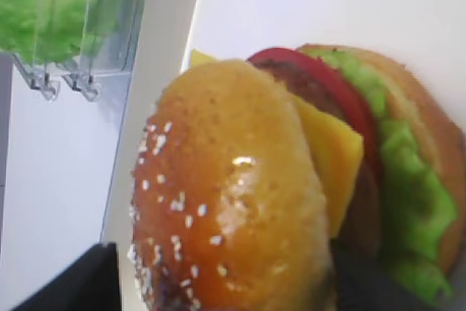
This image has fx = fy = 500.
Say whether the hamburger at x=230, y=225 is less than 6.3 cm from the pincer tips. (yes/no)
yes
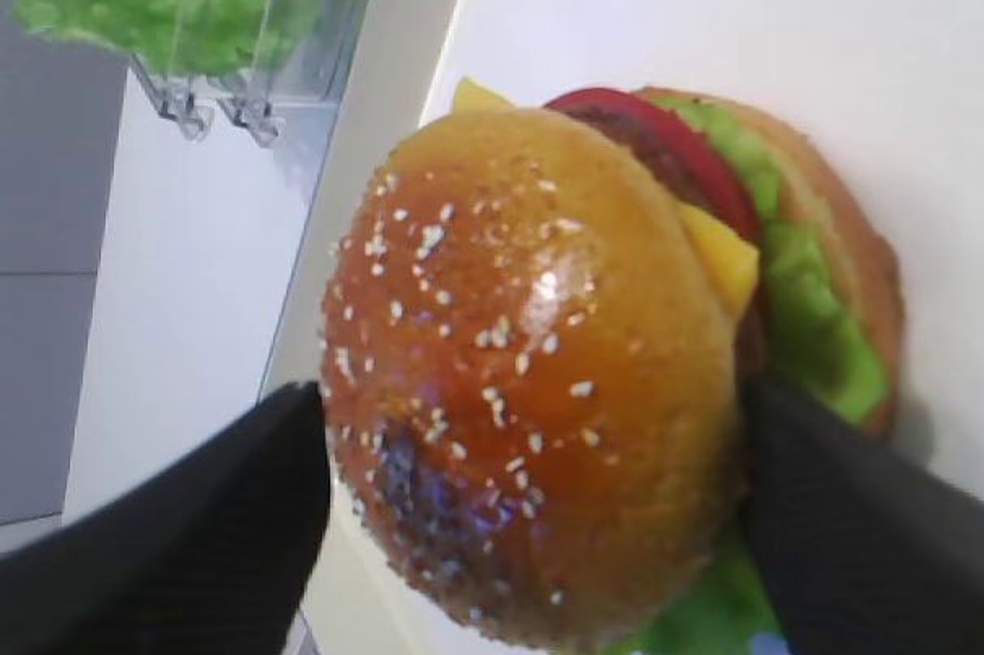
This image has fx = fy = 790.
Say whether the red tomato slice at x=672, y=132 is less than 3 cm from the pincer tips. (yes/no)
no
